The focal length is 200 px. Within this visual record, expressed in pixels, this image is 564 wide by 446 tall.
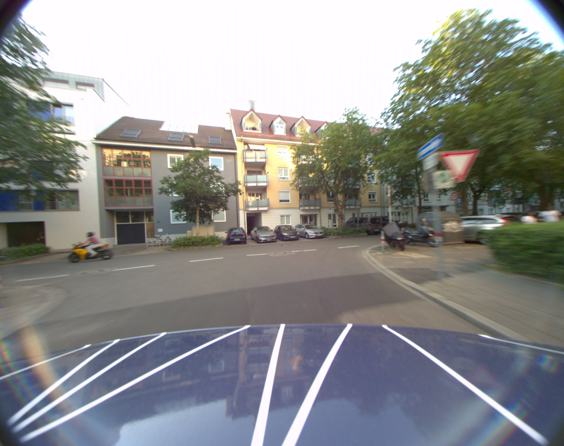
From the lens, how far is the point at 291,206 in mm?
24941

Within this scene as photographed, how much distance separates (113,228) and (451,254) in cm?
2744

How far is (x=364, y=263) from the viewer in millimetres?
7625

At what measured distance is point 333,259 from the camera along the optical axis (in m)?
8.73

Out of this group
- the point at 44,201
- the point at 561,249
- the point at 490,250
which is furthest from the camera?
the point at 44,201

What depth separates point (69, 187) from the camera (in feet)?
59.3

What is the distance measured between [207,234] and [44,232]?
14.8 m

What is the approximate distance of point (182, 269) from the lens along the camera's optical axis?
814 cm

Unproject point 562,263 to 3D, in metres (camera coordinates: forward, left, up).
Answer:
(3.81, -5.36, -0.74)

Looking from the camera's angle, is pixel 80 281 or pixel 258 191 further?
pixel 258 191

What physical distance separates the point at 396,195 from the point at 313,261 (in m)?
23.4

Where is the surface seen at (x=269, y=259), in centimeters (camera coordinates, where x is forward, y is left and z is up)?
(926, 66, -162)

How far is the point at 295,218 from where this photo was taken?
25051 mm

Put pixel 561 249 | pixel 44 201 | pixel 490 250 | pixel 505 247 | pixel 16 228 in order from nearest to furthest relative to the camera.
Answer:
pixel 561 249, pixel 505 247, pixel 490 250, pixel 44 201, pixel 16 228

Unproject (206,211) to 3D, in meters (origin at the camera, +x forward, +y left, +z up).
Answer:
(18.48, 7.15, 1.25)

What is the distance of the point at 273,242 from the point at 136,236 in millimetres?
15170

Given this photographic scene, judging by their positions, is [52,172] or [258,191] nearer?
[52,172]

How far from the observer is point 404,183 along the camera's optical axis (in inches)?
1043

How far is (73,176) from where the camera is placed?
48.1 feet

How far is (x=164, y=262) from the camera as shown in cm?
1015

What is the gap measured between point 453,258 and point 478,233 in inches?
193

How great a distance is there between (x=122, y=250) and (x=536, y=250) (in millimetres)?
22735

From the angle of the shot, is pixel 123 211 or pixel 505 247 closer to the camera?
pixel 505 247
